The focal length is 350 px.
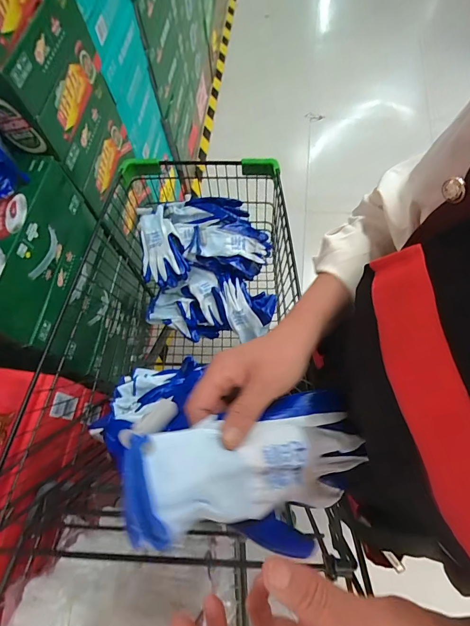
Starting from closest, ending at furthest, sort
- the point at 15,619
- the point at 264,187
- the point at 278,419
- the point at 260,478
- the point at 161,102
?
1. the point at 260,478
2. the point at 278,419
3. the point at 15,619
4. the point at 264,187
5. the point at 161,102

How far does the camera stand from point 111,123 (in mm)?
854

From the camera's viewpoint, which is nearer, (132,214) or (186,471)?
(186,471)

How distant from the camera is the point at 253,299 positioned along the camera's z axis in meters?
0.882

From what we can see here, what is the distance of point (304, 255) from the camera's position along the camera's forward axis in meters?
1.685

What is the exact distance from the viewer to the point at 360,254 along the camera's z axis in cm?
35.0

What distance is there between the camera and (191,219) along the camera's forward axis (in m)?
0.894

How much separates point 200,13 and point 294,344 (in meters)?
2.015

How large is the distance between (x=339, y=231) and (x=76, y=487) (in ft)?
1.896

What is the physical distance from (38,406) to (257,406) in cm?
43.6

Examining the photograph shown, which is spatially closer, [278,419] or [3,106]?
[278,419]

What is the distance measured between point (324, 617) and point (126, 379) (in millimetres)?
698

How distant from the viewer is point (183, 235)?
2.881 ft

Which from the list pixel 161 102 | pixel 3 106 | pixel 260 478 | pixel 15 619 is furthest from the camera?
pixel 161 102

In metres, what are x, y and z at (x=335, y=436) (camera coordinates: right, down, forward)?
(0.088, 0.108, 0.310)

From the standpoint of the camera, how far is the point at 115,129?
2.864 ft

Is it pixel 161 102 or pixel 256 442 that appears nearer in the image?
pixel 256 442

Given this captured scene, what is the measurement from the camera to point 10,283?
86.8cm

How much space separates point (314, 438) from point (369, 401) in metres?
0.169

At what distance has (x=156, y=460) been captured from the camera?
9.51 inches

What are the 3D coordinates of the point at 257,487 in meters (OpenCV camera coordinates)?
(0.017, 0.131, 0.265)

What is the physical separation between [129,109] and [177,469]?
1.009m

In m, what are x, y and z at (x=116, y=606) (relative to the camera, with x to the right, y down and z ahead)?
(-0.140, 0.345, 0.416)
